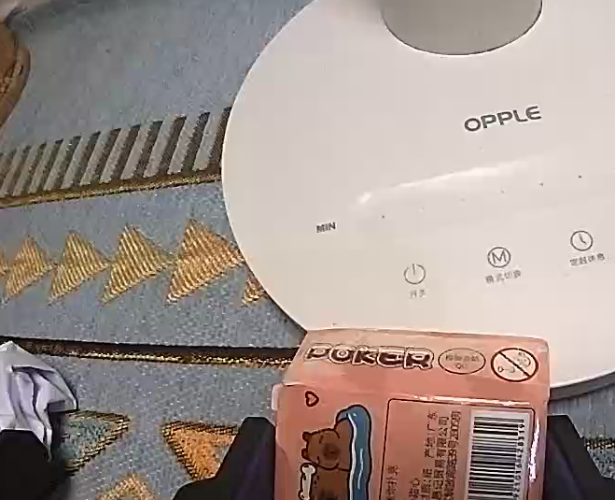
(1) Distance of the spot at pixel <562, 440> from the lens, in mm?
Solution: About 95 mm.
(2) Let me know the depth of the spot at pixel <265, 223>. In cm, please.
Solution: I'd estimate 15.2 cm.
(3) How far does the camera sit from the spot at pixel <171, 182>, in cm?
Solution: Its depth is about 19.5 cm.
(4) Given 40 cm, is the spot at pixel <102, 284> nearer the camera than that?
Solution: yes
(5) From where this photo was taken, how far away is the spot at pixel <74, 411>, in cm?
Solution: It's about 16.8 cm away.
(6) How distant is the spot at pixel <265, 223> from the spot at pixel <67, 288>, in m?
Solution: Somewhere around 0.085 m.
